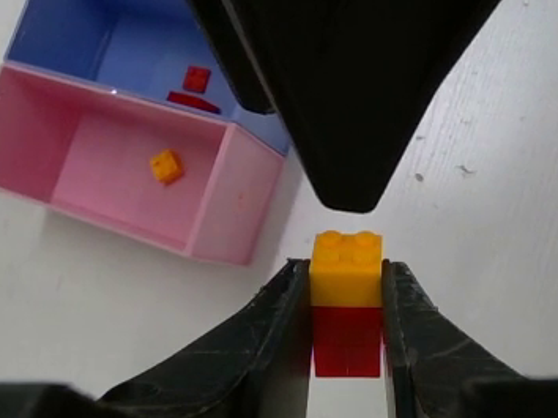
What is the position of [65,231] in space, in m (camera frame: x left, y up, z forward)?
(0.145, -0.015, 0.448)

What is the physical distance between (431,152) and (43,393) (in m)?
0.345

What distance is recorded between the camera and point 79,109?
17.81 inches

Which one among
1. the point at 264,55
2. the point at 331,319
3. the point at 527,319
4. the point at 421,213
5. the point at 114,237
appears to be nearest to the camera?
the point at 264,55

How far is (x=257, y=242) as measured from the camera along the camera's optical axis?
0.393m

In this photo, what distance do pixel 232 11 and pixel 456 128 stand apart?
11.18 inches

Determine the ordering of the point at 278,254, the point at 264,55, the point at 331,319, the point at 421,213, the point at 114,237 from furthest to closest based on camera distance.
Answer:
the point at 114,237 → the point at 278,254 → the point at 421,213 → the point at 331,319 → the point at 264,55

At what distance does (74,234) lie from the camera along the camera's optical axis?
17.50 inches

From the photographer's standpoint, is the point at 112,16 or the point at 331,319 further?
the point at 112,16

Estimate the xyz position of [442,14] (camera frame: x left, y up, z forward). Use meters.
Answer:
(-0.028, 0.034, 0.103)

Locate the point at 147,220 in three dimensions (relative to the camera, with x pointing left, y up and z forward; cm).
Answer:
(8.5, -0.7, 42.1)

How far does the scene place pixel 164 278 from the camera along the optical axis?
413 millimetres

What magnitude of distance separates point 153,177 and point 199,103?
5.8 centimetres

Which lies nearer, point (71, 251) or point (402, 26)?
point (402, 26)

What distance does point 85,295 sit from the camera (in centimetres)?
43.2

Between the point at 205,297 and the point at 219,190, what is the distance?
0.095 metres

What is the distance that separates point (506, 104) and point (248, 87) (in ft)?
0.757

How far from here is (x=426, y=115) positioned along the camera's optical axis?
1.204ft

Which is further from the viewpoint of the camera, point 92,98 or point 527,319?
point 92,98

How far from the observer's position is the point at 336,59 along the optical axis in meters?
0.103

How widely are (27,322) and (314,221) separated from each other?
0.699 ft

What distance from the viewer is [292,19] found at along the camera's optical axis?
0.318 ft

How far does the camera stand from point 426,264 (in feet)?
1.153
